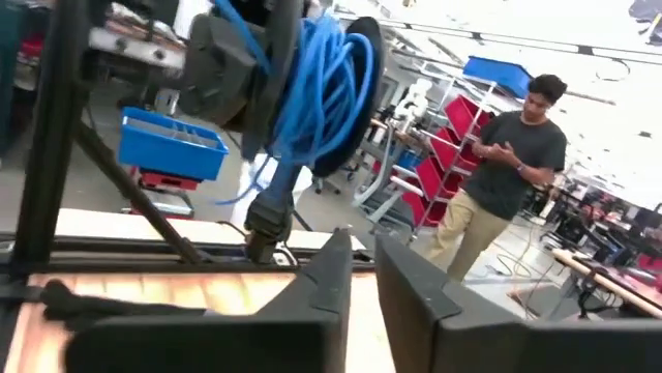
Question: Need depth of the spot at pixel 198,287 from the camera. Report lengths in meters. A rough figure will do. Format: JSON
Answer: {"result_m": 0.6}

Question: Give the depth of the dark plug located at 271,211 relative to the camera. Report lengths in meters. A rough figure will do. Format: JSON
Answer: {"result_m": 0.6}

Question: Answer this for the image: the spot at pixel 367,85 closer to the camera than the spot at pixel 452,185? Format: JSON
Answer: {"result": true}

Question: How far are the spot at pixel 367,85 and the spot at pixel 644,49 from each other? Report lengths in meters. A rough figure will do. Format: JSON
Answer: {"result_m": 4.6}

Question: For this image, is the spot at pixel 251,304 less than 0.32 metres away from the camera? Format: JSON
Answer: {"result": false}

